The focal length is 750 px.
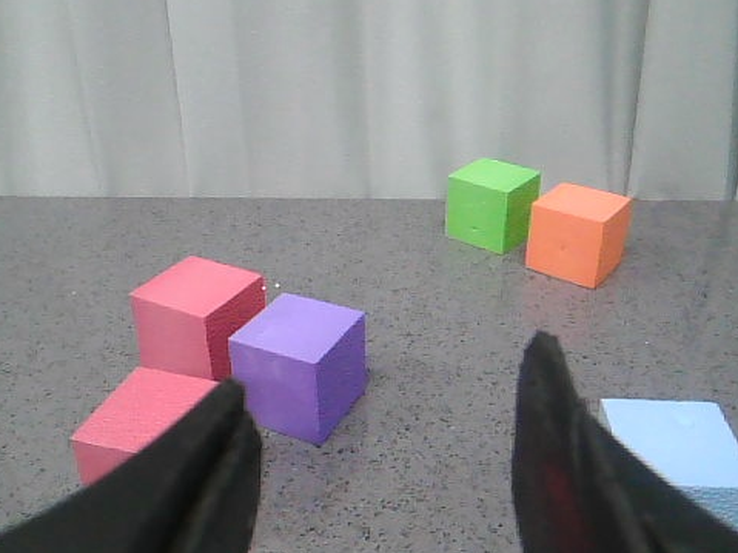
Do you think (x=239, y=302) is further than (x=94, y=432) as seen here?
Yes

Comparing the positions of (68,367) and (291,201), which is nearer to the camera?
(68,367)

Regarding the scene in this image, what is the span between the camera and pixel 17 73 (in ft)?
2.452

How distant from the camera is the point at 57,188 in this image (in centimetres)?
79.7

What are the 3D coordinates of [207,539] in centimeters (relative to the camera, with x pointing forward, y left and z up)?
(9.1, 1.9, -3.1)

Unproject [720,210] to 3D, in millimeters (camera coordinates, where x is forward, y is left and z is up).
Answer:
(731, -345, 65)

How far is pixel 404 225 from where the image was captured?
0.719 meters

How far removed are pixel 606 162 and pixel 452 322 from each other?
0.290 m

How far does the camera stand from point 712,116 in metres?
0.707

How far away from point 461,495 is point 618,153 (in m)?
0.450

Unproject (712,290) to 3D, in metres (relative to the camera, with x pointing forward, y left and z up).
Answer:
(0.601, -0.277, -0.011)

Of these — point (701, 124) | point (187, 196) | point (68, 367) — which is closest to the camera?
point (68, 367)

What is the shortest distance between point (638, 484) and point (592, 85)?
2.241 feet

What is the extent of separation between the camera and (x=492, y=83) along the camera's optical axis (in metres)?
0.719

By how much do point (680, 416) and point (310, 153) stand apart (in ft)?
1.578

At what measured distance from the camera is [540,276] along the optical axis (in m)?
0.628

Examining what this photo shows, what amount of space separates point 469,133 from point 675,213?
0.711 feet

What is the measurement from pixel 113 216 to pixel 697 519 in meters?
0.734

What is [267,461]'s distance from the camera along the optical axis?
0.444 meters

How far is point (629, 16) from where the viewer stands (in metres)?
0.682

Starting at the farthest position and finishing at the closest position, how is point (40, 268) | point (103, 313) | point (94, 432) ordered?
point (40, 268), point (103, 313), point (94, 432)

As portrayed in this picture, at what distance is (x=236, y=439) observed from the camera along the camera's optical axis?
4.07 inches

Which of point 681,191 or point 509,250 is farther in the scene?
point 681,191
